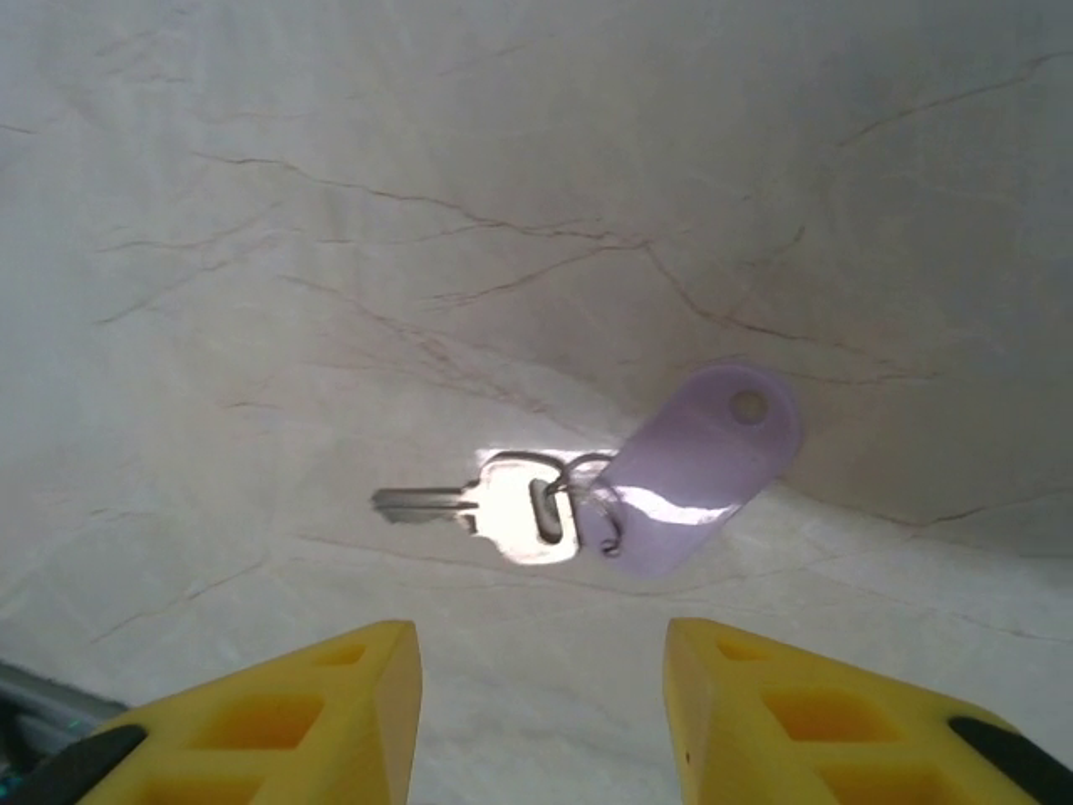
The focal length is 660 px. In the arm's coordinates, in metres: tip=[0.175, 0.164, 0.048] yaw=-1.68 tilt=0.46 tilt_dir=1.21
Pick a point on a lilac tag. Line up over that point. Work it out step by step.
Lilac tag: pixel (703, 468)
Going straight down, the gripper lands at: (628, 522)
Offset right in the image ≈ 0.013 m
Offset up in the image ≈ 0.015 m
Image right, in the arm's axes = (cos(yaw), sin(yaw)) = (cos(-1.68), sin(-1.68)) = (-0.109, -0.994)
Image up, in the arm's axes = (-sin(yaw), cos(yaw)) = (0.994, -0.109)
Move = offset right × image right + offset up × image up = 0.013 × (-0.109, -0.994) + 0.015 × (0.994, -0.109) = (0.013, -0.015) m
New position = tip + move = (0.175, 0.164) + (0.013, -0.015) = (0.188, 0.149) m
Distance to move = √(0.013² + (-0.015)²) = 0.01985 m
Lined up before the move (within 0.02 m)? 0.01985 < 0.02, so yes
